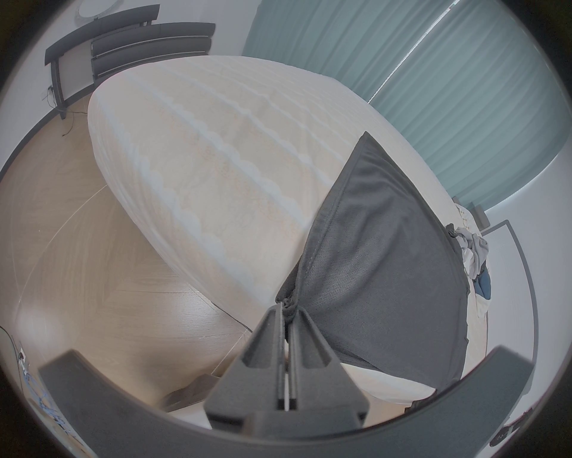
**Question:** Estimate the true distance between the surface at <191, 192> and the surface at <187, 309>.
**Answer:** Looks like 0.459 meters.

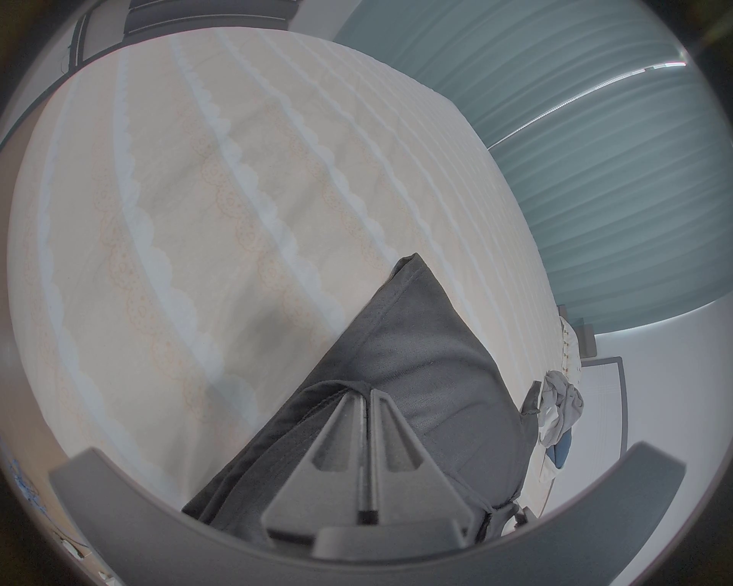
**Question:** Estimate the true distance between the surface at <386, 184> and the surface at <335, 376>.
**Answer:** Looks like 0.195 meters.

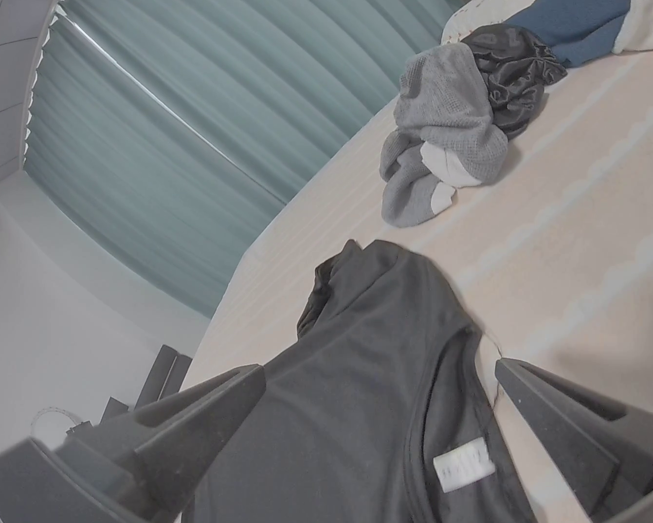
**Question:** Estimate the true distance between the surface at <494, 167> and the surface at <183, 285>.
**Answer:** Looks like 2.552 meters.

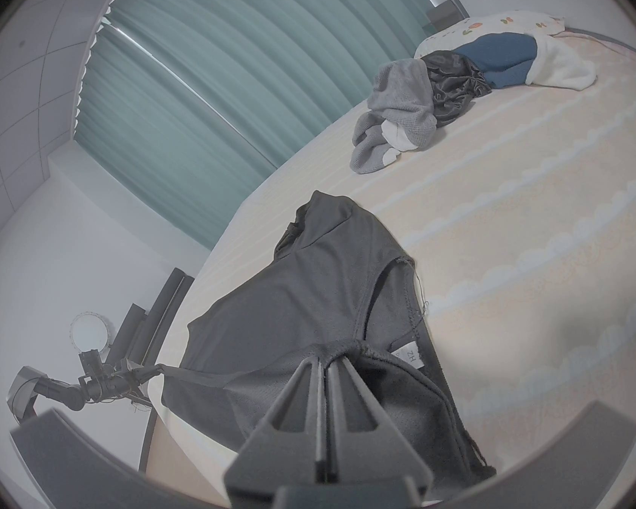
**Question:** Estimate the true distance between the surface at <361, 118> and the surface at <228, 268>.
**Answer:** Looks like 0.567 meters.

